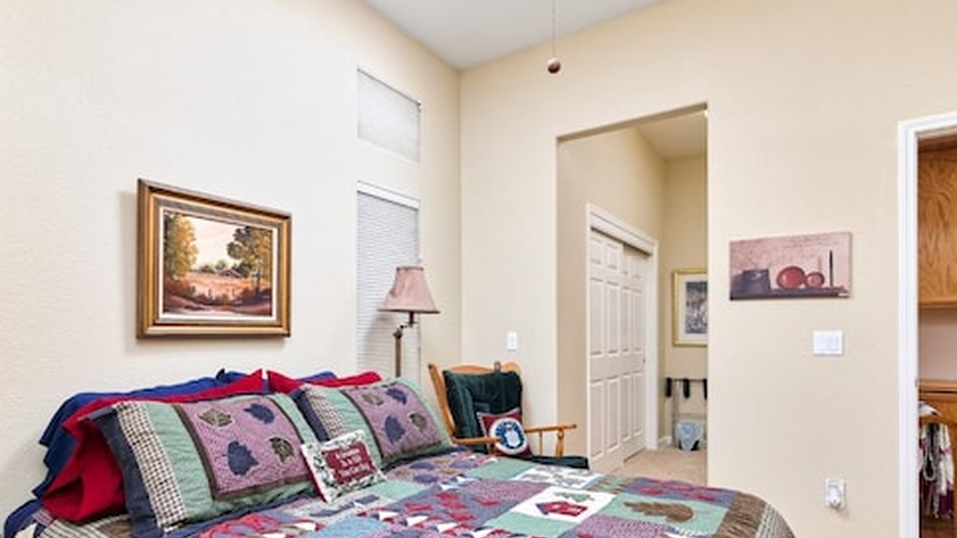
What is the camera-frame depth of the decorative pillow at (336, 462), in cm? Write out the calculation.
Edges: (310, 474), (370, 447)
Real size across the view: about 24.0 cm
Apparent size = sqrt((370 - 310)^2 + (474 - 447)^2) = 66 px
Focal length: about 560 px
Depth = focal length * real size / apparent size = 560 * 24.0 / 66 = 203.6 cm
